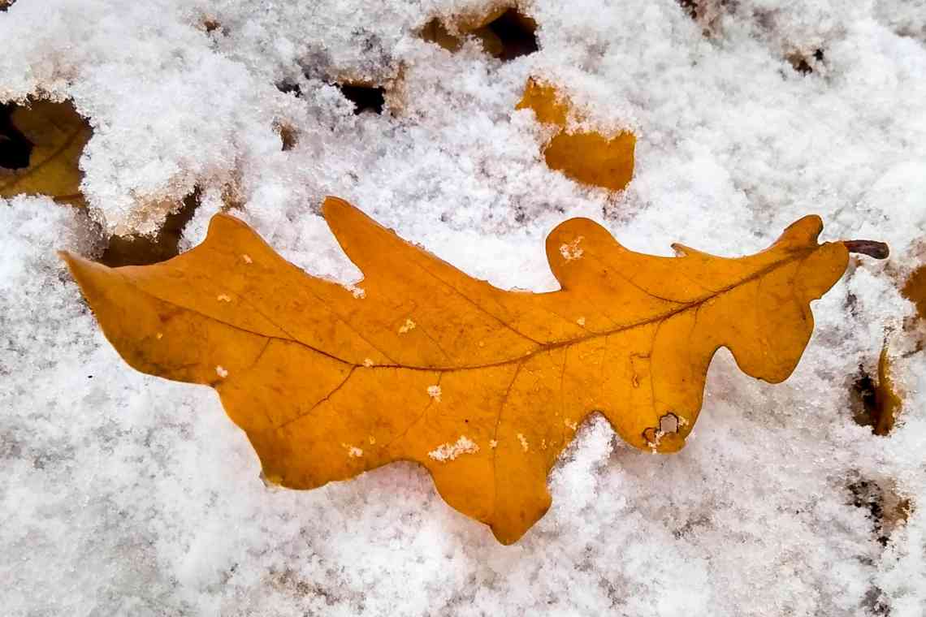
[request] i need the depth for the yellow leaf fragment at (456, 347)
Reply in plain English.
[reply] 0.182 metres or so.
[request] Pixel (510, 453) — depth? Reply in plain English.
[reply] Close to 0.180 metres.
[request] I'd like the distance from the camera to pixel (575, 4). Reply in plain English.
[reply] Close to 0.222 metres.
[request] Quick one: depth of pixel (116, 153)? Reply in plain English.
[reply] 0.198 metres.
